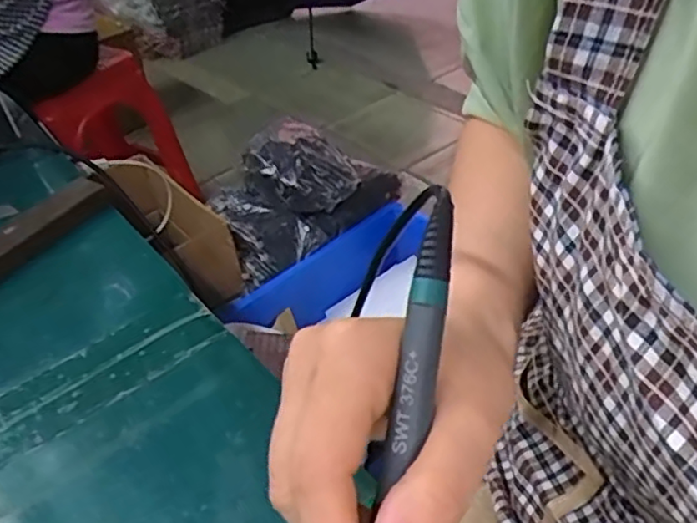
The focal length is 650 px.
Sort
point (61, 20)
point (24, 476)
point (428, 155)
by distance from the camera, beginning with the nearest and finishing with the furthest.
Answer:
1. point (24, 476)
2. point (61, 20)
3. point (428, 155)

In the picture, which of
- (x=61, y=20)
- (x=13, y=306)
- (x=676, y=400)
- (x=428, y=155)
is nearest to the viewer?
(x=676, y=400)

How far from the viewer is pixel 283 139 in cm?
123.0

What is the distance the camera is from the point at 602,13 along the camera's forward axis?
0.644ft

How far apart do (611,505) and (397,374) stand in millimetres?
174

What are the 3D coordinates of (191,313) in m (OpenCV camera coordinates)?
(-0.093, 0.031, 0.383)

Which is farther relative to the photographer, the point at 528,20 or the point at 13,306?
the point at 13,306

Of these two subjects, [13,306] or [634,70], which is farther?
[13,306]

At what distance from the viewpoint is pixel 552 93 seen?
219mm

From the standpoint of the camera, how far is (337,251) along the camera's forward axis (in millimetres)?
1213

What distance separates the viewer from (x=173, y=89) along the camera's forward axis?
7.475ft

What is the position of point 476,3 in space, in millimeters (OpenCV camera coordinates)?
(61, -123, 308)

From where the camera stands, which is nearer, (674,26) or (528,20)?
(674,26)

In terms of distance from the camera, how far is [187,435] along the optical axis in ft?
1.036

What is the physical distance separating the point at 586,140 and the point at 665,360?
77mm

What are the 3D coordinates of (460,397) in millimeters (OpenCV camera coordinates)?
(34, 42, 197)

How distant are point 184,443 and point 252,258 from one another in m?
0.845

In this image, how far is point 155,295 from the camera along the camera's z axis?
0.398 meters

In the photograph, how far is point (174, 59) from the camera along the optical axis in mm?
2590

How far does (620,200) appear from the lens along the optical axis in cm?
18.8

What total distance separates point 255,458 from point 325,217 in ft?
3.051

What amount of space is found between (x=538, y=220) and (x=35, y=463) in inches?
10.27

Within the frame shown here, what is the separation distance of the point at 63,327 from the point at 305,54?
7.737ft
